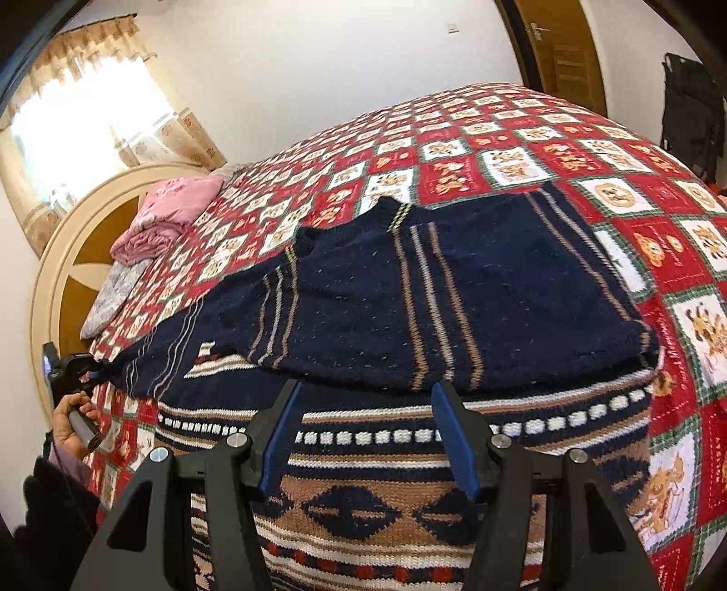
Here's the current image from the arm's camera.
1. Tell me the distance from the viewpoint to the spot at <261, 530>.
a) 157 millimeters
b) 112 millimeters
a) 157 millimeters
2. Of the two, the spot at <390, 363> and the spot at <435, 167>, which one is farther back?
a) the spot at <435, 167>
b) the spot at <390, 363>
a) the spot at <435, 167>
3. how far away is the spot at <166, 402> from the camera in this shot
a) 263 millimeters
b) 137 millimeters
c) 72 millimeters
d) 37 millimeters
a) 263 millimeters
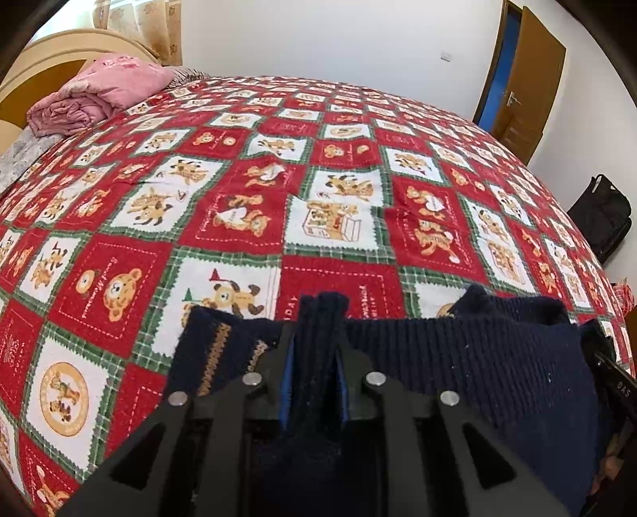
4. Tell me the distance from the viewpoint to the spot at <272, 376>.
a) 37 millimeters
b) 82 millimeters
b) 82 millimeters
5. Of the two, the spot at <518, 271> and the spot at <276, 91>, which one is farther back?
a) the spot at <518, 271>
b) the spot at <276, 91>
b) the spot at <276, 91>
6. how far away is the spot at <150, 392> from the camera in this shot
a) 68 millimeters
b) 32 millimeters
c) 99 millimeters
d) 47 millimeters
c) 99 millimeters
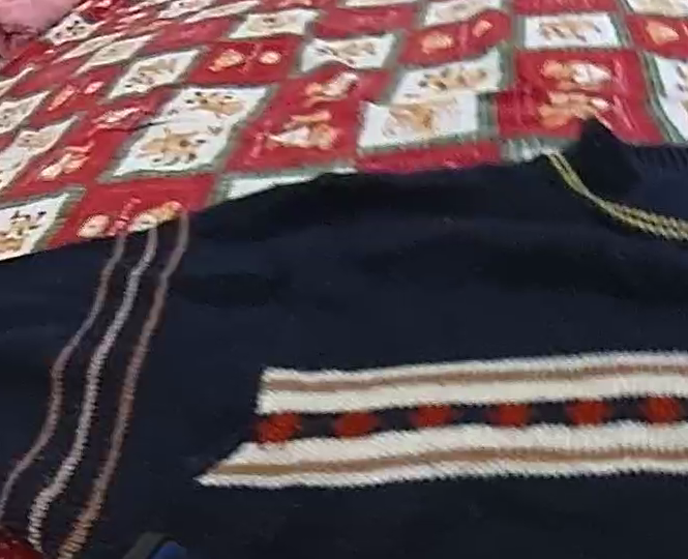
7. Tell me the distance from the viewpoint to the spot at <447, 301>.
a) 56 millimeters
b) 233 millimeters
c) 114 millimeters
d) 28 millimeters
b) 233 millimeters
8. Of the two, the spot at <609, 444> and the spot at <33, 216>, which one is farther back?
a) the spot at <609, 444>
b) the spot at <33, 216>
b) the spot at <33, 216>
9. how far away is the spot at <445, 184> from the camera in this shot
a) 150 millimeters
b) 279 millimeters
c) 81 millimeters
b) 279 millimeters
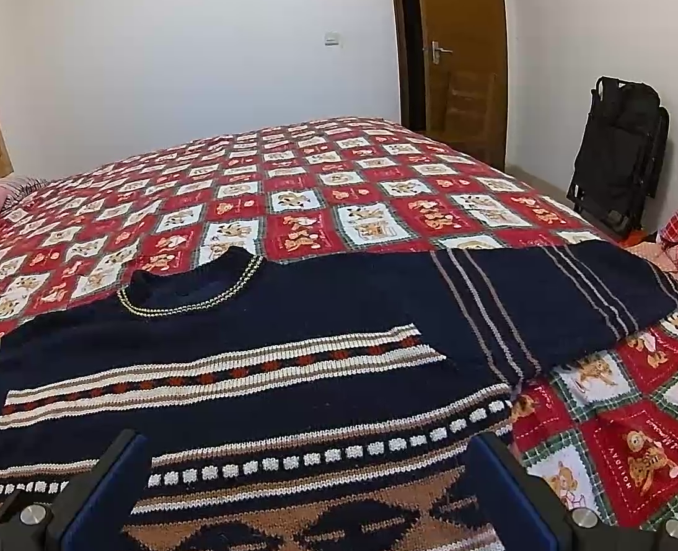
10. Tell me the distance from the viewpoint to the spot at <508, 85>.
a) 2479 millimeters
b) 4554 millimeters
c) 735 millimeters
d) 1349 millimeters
a) 2479 millimeters
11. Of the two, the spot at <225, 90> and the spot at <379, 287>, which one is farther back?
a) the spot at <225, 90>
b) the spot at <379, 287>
a) the spot at <225, 90>
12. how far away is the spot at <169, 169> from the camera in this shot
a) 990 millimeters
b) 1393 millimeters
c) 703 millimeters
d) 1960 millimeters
a) 990 millimeters
